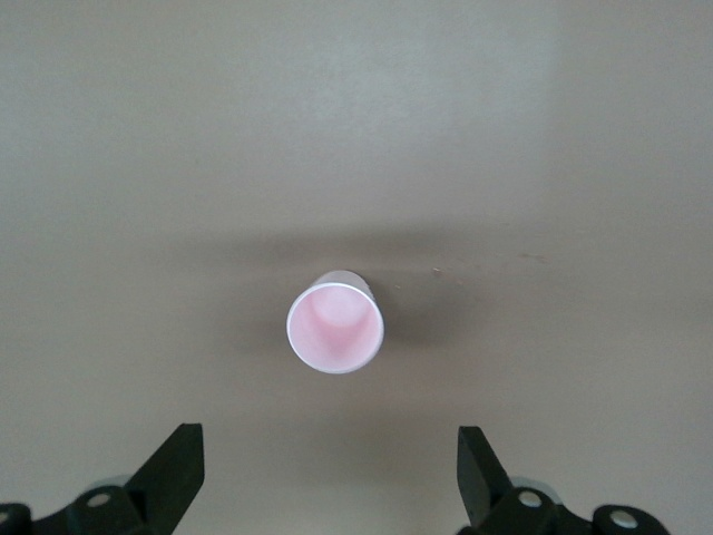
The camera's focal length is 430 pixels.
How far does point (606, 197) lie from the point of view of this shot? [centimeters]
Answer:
About 39.9 cm
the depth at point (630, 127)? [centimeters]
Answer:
About 38.3 cm
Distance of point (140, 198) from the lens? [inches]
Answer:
About 16.0 in
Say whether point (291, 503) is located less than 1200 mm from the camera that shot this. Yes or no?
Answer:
Yes
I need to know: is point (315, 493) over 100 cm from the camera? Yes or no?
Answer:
No
